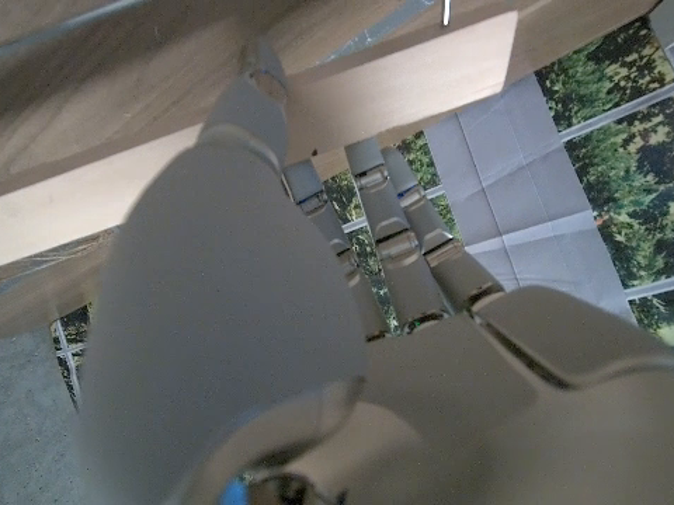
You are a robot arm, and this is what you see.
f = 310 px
(1) The surface at 17,160 or the surface at 558,162, farther from camera?
Solution: the surface at 558,162
(2) depth from camera for the surface at 83,323
Solution: 74 centimetres
(3) For my depth test, please say which of the surface at 337,170 and the surface at 6,104 is the farther object.
Solution: the surface at 337,170
(4) From the camera's point of view, is the surface at 545,264 more than 20 centimetres away?
Solution: yes
(5) camera to the surface at 504,233 distance pls
Solution: 45 centimetres
(6) Kindly provide the distance between the surface at 337,170 and the surface at 83,323.
Solution: 74 centimetres
